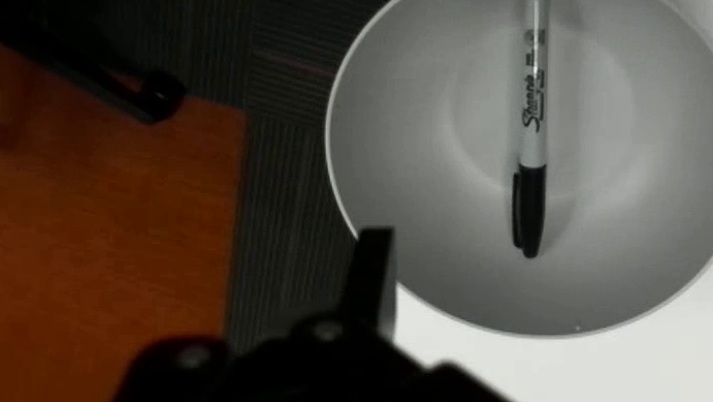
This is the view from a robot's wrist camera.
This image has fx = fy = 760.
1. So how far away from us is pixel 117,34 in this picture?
123.8 cm.
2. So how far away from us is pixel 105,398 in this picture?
165.1 cm.
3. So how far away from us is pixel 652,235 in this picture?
33.3 cm.
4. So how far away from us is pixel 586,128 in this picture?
34.8 cm.
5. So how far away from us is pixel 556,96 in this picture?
34.5 cm.
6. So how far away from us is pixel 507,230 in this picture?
37.3 cm.
